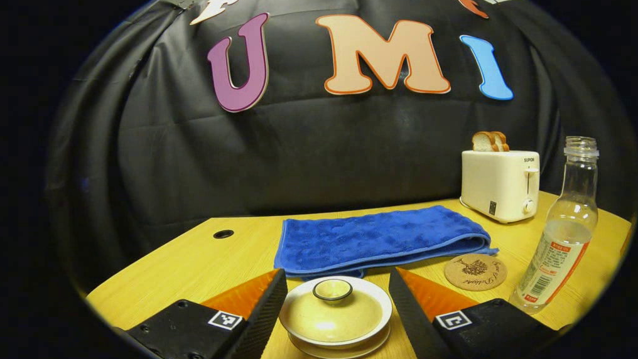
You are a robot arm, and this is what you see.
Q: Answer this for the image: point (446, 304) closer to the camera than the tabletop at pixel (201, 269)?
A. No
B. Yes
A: B
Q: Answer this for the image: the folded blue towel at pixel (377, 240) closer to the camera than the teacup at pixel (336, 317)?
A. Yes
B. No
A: B
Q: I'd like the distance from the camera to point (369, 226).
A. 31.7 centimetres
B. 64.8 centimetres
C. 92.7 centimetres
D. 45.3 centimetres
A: A
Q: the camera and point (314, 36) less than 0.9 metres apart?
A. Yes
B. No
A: A
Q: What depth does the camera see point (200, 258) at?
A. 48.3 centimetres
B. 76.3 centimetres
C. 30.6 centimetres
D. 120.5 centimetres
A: C
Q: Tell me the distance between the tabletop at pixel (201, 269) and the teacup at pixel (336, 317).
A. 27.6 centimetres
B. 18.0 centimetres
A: A
